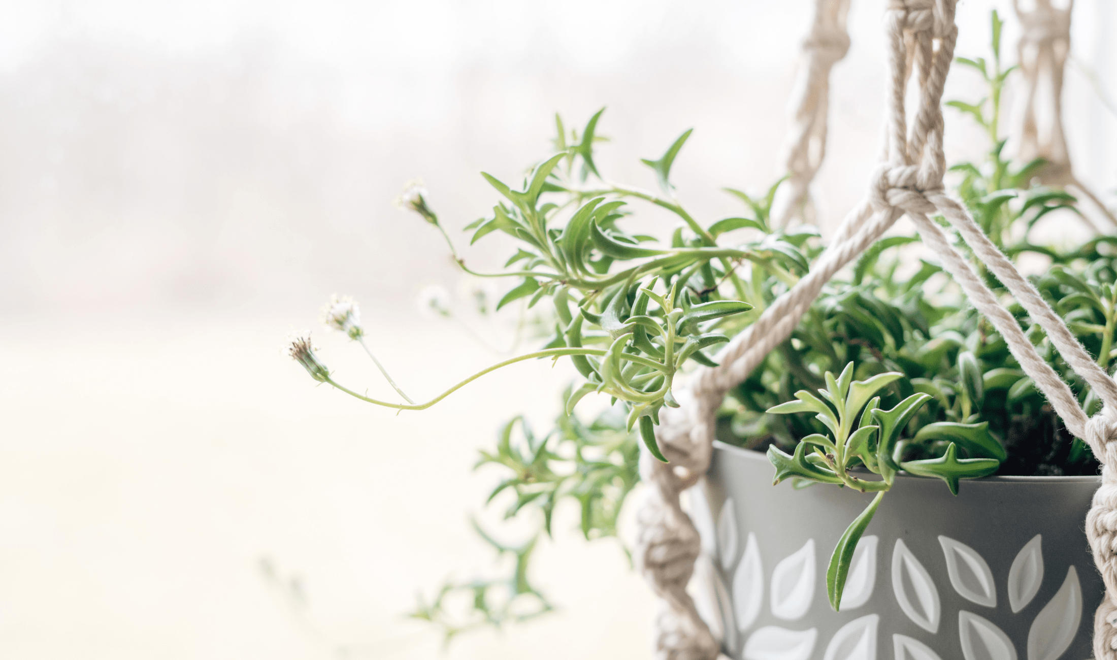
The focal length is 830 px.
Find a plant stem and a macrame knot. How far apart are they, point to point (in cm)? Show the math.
Plant stem: at (476, 375), depth ≈ 15.9 cm
Macrame knot: at (902, 189), depth ≈ 17.0 cm
Gap in the image plane ≈ 9.4 cm
Depth gap = 17.0 - 15.9 = 1.1 cm
Total distance = √(gap in the image plane² + depth gap²) = √(9.4² + 1.1²) = 9.5 cm
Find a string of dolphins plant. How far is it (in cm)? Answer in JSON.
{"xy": [845, 331], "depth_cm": 20.3}
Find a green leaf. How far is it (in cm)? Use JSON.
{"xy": [847, 553], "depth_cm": 16.2}
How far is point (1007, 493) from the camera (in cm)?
16.3
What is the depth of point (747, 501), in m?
0.190
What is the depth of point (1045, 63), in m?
0.281
